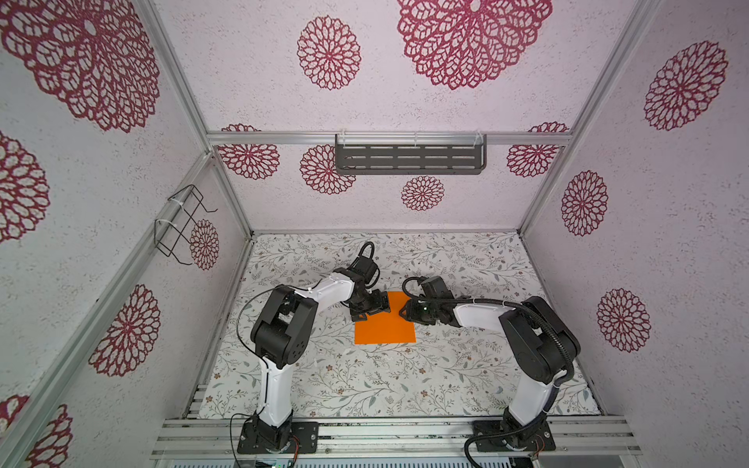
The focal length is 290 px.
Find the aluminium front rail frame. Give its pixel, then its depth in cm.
(173, 437), 76.7 cm
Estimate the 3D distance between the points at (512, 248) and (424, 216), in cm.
37.9
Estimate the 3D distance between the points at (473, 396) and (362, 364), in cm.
33.0
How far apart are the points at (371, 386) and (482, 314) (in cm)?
41.2
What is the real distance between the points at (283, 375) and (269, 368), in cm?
3.4
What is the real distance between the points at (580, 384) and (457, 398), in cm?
37.1
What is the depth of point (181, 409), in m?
0.85
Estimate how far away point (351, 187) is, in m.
1.12
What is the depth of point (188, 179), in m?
0.87
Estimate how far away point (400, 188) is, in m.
1.13
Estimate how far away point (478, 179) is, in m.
1.10
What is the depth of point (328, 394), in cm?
82.6
